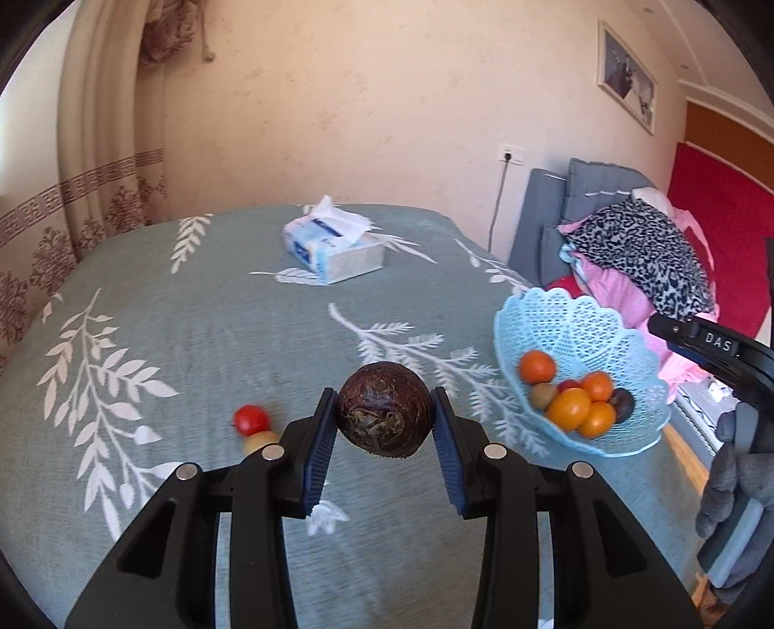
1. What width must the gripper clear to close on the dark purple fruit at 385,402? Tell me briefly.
The dark purple fruit at 385,402 is approximately 0.034 metres in width.
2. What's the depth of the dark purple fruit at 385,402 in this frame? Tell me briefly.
The dark purple fruit at 385,402 appears at a camera distance of 0.100 metres.
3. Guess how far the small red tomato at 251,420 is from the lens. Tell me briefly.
The small red tomato at 251,420 is at a depth of 0.191 metres.
